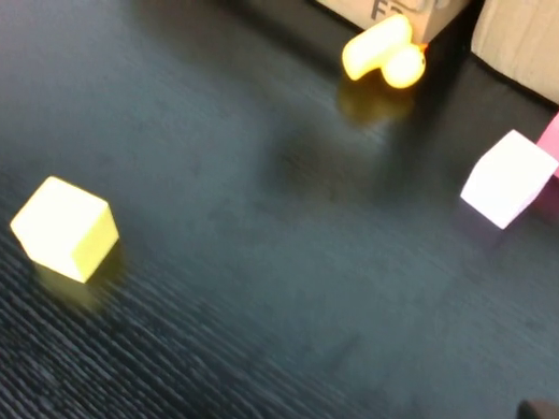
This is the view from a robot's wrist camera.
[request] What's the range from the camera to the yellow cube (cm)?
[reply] 33 cm.
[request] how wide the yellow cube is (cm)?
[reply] 5 cm.
